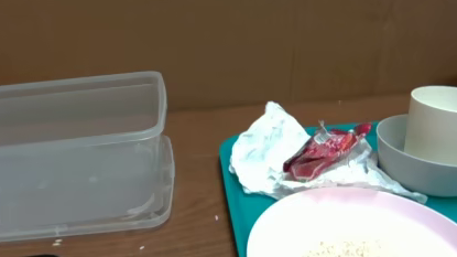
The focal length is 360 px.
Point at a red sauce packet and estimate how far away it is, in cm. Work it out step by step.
Position in the image: (330, 145)
Endpoints: (313, 134), (340, 159)
Span in the image = sqrt((340 - 313)**2 + (159 - 134)**2) = 37 px
Actual span ~ 4.5 cm
Distance = focal length * actual span / span in the image = 360 * 4.5 / 37 = 43.8 cm
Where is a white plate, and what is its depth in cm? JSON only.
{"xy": [325, 213], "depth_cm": 33.7}
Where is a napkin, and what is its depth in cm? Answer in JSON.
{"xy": [269, 142], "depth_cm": 43.4}
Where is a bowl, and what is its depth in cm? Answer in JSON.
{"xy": [435, 179], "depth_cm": 34.5}
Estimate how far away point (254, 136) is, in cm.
43.9
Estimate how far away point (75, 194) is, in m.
0.343
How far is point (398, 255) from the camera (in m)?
0.294
